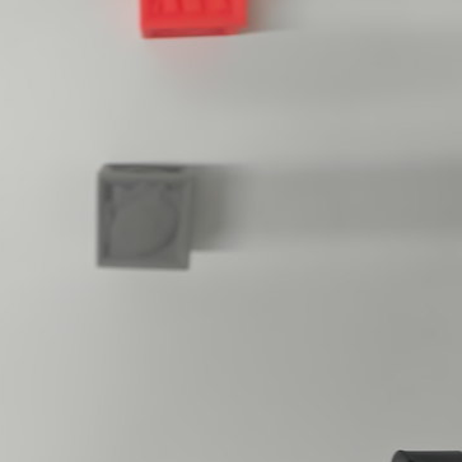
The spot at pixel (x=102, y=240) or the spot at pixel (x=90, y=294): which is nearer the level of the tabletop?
the spot at pixel (x=90, y=294)

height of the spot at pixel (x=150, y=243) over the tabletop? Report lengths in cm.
approx. 5.2cm

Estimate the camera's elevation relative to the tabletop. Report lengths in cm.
approx. 40.6cm

